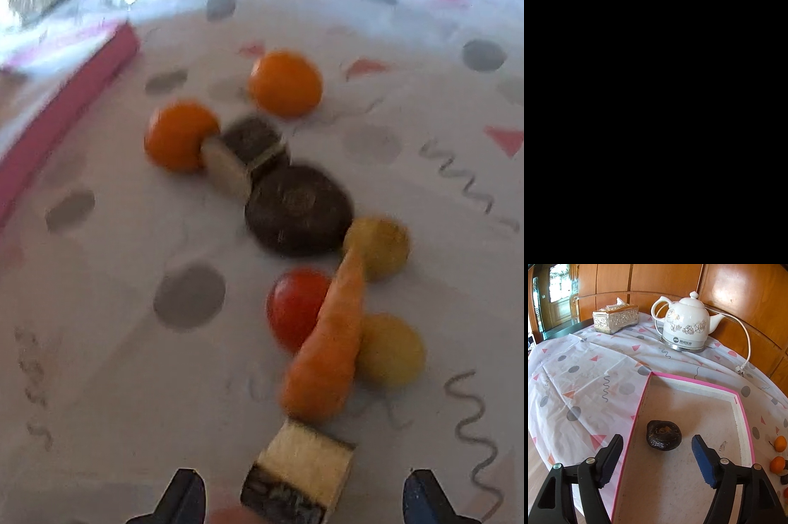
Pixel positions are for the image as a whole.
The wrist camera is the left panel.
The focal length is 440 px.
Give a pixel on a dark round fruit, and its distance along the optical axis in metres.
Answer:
[298,209], 0.172 metres

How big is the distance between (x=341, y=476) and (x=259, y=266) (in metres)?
0.10

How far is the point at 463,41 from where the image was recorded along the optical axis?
0.26 metres

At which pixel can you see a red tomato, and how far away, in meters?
(294, 307), 0.148 meters

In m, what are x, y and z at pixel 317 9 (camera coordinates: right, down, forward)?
(0.037, -0.205, 0.303)

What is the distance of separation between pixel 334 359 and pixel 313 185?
79 mm

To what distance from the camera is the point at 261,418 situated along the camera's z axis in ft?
0.48

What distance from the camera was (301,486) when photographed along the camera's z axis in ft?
0.34

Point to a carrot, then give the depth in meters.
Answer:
[330,341], 0.127 meters

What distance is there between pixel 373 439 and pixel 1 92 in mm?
482

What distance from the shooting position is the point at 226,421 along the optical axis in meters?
0.15

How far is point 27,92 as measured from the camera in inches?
14.11

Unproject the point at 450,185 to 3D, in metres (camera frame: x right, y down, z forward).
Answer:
(0.089, -0.041, 0.195)

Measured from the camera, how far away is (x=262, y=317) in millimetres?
169

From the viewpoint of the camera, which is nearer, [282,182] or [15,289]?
[282,182]

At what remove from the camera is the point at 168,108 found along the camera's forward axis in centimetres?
20.8

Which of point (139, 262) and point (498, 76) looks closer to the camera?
point (139, 262)

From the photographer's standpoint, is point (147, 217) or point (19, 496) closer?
point (19, 496)

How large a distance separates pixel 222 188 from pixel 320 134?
0.06 meters

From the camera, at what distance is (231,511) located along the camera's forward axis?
0.13 metres
